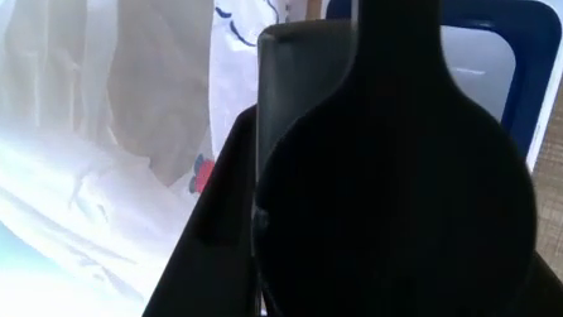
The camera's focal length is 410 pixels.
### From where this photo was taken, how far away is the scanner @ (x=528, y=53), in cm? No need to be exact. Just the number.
13

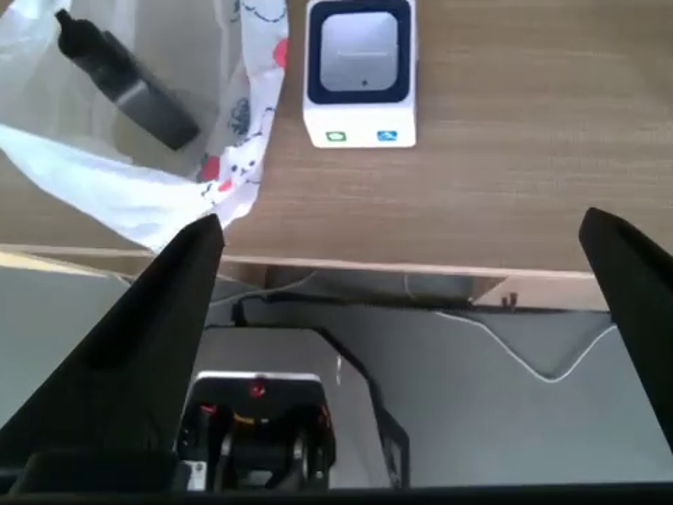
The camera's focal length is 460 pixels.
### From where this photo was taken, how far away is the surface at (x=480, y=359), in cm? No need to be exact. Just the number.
106

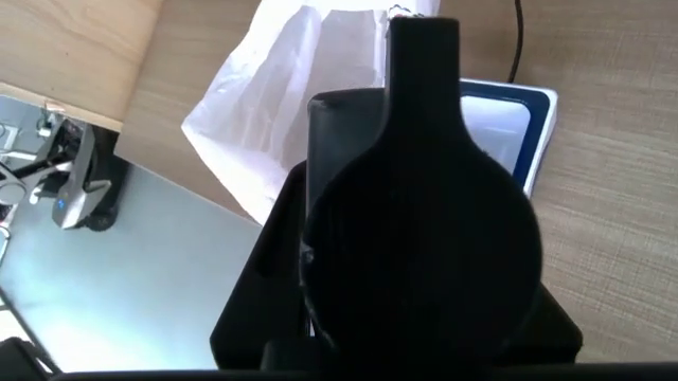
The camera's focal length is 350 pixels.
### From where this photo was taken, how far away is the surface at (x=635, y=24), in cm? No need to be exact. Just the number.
31

